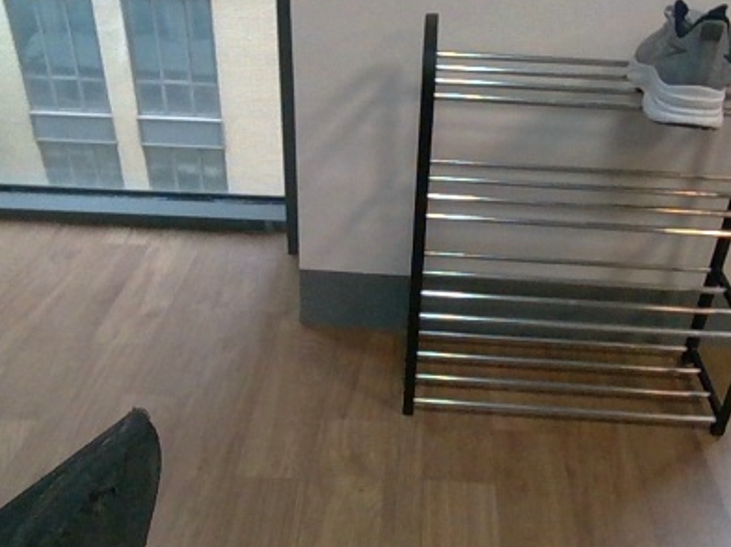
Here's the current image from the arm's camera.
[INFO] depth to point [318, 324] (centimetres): 130.2
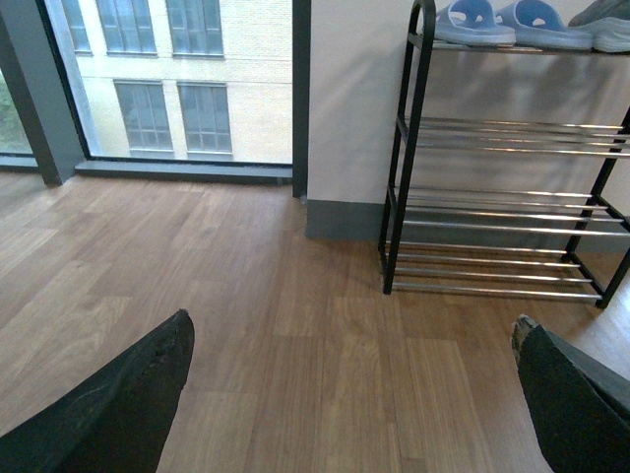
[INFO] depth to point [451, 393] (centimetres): 66.3
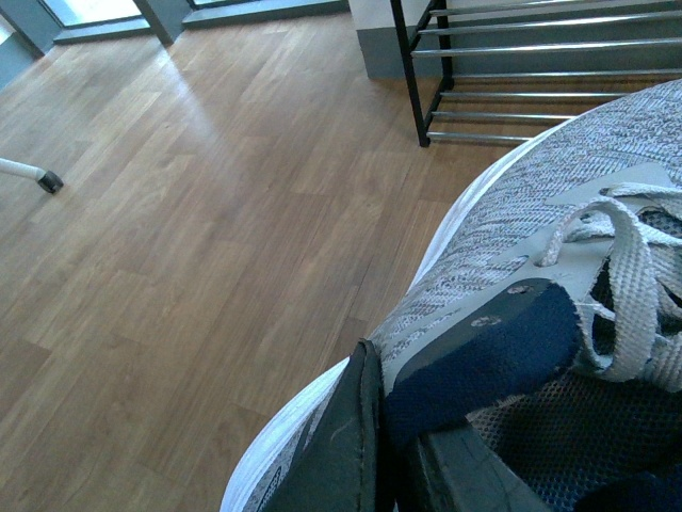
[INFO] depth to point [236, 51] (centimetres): 136.7
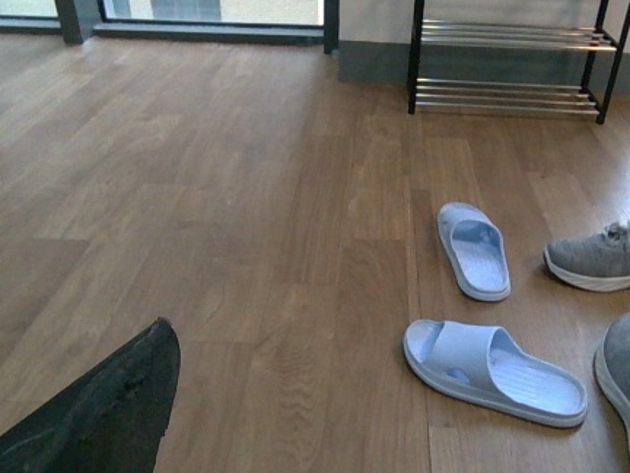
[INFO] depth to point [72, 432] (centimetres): 7.6
